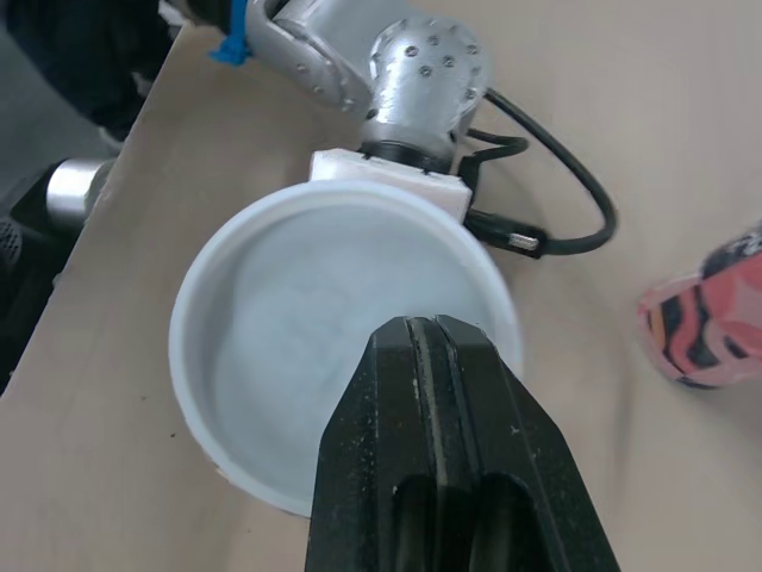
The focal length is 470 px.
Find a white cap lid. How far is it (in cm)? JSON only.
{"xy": [322, 359], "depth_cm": 10.6}
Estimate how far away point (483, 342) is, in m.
0.081
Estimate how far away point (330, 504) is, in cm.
5.6
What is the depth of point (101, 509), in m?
0.198
